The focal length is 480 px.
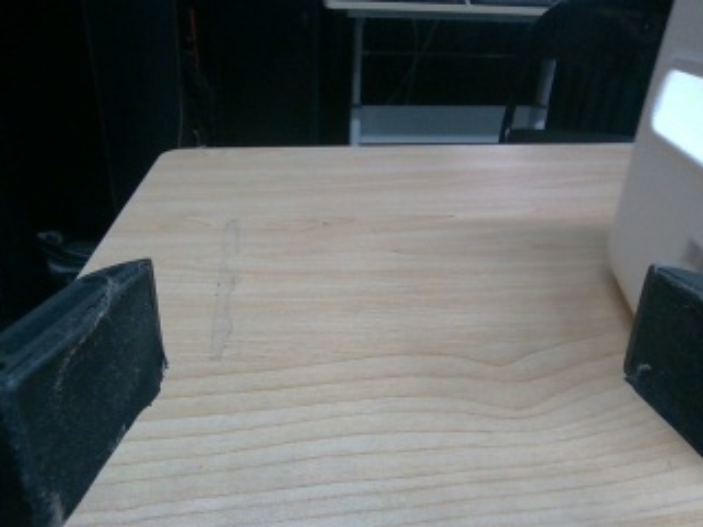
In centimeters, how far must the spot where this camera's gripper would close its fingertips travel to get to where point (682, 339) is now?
5.7

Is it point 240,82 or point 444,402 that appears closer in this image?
point 444,402

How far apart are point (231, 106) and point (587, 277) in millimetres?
1665

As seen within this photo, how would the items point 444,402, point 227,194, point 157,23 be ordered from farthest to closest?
point 157,23
point 227,194
point 444,402

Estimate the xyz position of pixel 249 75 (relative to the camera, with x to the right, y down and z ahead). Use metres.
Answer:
(-0.359, -0.660, 1.664)

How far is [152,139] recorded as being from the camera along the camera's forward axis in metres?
1.071

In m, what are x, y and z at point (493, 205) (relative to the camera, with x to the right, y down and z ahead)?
(0.109, -0.045, 0.367)

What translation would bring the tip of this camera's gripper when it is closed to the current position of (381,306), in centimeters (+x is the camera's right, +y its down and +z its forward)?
(0.5, 1.5, 12.7)

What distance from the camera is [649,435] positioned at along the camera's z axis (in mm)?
169

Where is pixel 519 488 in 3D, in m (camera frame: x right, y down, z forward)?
(0.053, 0.071, 0.149)

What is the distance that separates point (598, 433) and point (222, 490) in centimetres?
13.0

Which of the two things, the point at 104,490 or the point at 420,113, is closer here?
the point at 104,490

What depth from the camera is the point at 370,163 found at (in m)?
0.456

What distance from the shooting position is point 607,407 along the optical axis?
18.1cm

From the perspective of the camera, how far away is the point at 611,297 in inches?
9.92

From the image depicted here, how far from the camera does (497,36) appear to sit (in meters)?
1.767

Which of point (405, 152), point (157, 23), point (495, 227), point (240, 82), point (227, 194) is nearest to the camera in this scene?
point (495, 227)

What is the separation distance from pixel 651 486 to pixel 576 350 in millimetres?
70

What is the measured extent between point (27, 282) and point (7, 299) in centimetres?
7.6

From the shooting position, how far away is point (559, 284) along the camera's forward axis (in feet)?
0.862

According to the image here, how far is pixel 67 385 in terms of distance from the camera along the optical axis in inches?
2.51

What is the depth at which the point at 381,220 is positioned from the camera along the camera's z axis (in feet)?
1.102

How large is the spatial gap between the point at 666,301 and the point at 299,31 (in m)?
1.703

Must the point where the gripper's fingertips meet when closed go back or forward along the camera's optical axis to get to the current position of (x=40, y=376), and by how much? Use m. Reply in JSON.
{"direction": "back", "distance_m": 0.054}

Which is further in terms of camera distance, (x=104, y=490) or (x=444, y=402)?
(x=444, y=402)

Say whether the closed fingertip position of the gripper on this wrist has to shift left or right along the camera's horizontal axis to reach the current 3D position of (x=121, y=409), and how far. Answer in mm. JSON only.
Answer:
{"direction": "left", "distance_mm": 48}
